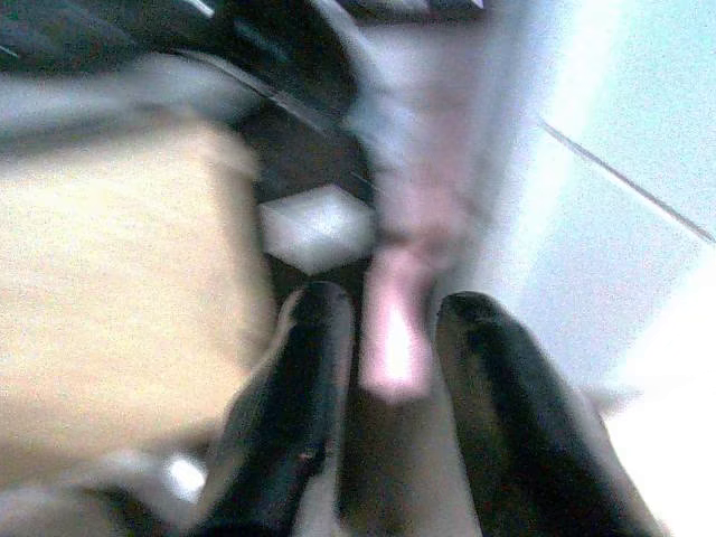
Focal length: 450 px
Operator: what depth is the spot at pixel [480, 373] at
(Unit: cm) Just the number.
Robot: 7.2
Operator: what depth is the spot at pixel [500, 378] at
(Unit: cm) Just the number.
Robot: 7.6
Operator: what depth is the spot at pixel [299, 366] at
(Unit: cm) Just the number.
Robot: 6.9
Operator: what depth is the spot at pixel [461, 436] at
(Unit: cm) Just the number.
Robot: 7.5
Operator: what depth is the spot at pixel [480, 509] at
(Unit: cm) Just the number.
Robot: 7.0
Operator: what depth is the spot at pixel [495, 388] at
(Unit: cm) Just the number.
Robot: 7.6
